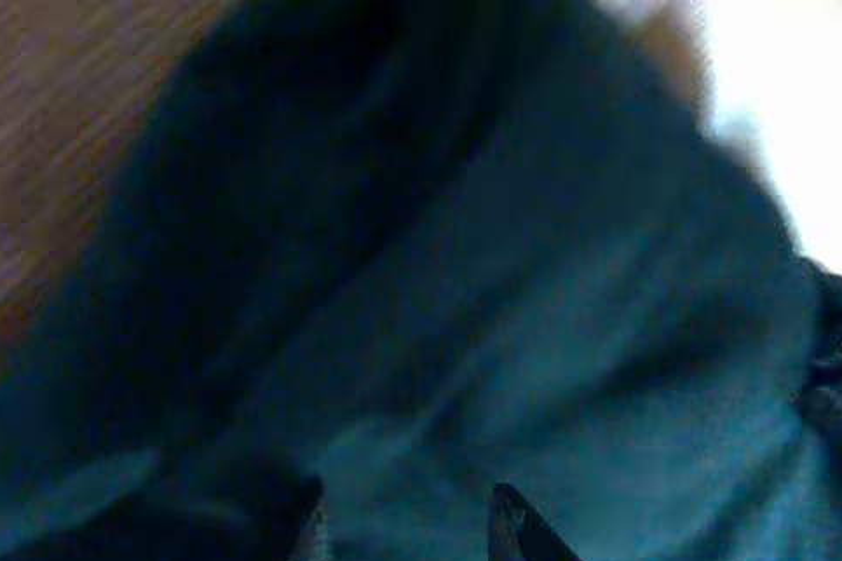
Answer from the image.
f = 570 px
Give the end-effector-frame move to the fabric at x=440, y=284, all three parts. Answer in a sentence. Move 7 millimetres to the right, 23 millimetres up and 44 millimetres forward.
